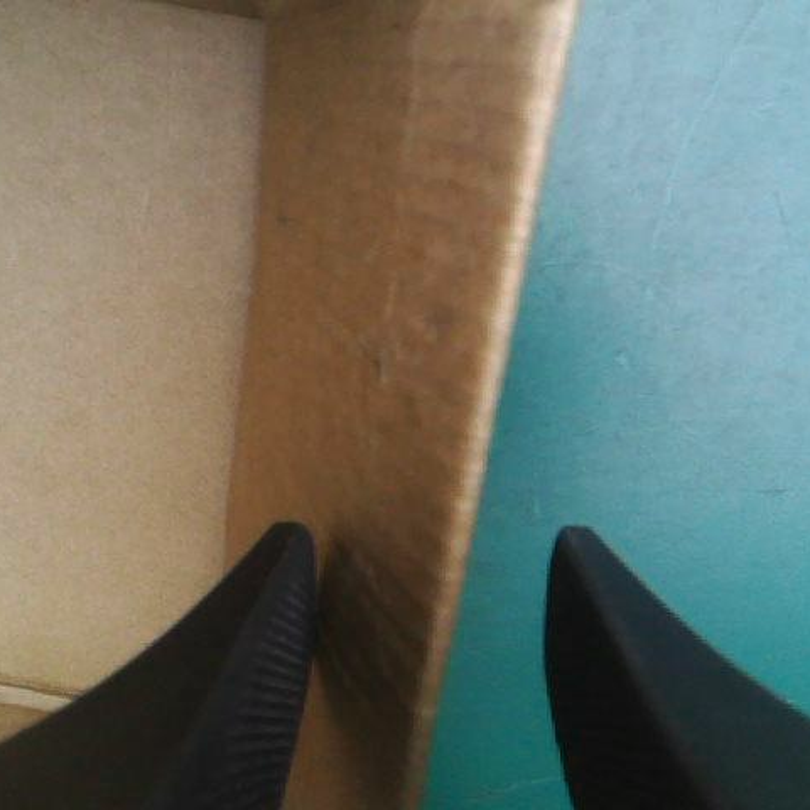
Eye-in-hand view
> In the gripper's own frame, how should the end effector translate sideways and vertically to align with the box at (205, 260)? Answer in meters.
0.051 m to the left and 0.029 m up
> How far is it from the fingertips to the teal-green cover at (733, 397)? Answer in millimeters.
103 mm
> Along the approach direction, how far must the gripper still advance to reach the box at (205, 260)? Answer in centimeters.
8.1 cm
